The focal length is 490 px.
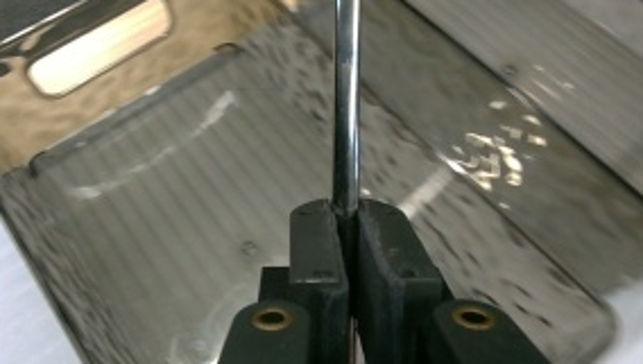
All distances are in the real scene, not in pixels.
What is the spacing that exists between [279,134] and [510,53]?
15.8cm

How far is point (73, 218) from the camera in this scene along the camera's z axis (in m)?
0.266

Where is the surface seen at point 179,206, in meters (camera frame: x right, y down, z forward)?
(-0.078, 0.014, 0.269)

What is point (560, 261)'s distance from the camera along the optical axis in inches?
9.86

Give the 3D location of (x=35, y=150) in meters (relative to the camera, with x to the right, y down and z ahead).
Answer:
(-0.169, -0.019, 0.283)

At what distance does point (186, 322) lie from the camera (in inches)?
9.39

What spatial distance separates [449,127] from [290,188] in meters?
0.092

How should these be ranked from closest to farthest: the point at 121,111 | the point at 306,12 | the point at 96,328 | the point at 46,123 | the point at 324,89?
the point at 96,328, the point at 324,89, the point at 46,123, the point at 121,111, the point at 306,12

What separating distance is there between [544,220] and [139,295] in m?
0.206

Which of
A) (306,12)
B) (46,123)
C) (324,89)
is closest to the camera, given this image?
(324,89)

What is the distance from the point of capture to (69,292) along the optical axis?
0.643 ft

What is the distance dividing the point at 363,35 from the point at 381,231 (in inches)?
8.51

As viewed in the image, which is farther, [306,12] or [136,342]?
[306,12]

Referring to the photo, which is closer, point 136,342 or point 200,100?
point 136,342

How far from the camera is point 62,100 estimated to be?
0.277 m

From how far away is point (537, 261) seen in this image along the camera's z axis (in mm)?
186

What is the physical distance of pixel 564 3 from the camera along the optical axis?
0.342 meters

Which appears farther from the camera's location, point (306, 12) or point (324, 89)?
point (306, 12)

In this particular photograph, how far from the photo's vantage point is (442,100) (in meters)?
0.258

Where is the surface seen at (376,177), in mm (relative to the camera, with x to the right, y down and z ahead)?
(29, -2, 261)

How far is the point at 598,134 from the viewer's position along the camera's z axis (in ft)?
0.961

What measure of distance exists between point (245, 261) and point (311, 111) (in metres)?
0.093

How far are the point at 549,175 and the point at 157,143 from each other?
0.210 m
